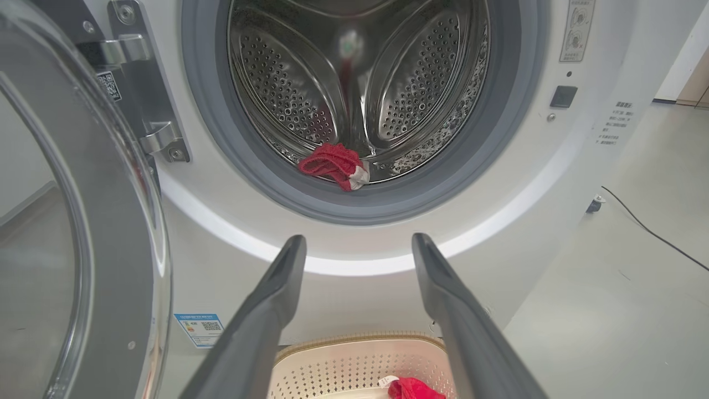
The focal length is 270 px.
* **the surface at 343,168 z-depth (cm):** 32.9
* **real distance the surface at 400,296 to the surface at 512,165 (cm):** 21.9
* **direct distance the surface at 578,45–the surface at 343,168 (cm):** 24.7
